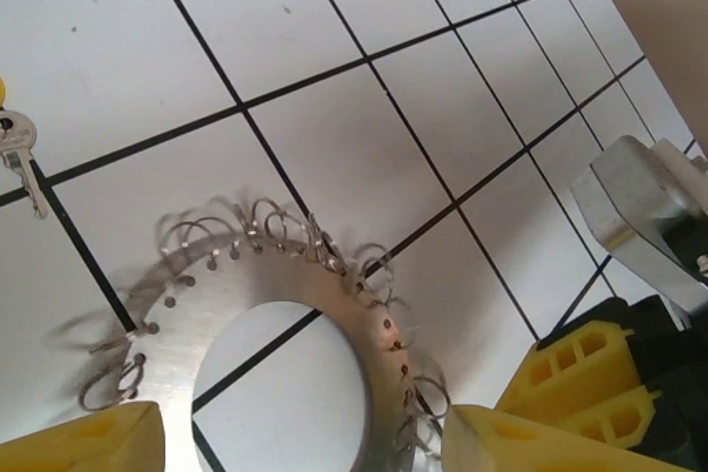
Splitting the photo into two halves along a vertical line through the gripper, is the key at (x=11, y=146) missing from the right or left part?
right
Is the key at (x=11, y=146) inside a full-height crop that spans from the image's right edge to the gripper?
no
